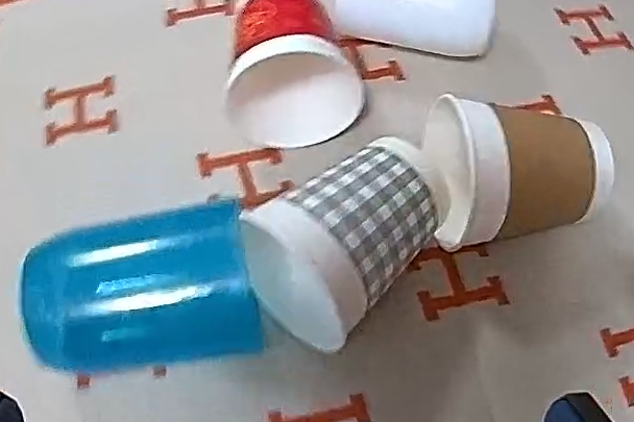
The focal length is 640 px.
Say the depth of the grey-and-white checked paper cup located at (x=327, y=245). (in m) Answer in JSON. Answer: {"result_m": 0.257}
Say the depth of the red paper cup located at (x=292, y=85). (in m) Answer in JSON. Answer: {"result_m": 0.331}
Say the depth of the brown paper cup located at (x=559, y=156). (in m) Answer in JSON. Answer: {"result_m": 0.284}
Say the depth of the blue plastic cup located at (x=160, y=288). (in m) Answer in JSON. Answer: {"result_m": 0.262}
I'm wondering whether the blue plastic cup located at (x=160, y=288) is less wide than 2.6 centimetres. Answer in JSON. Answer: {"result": false}
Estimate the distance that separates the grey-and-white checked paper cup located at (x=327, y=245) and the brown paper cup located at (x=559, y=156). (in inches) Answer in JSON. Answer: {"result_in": 4.9}
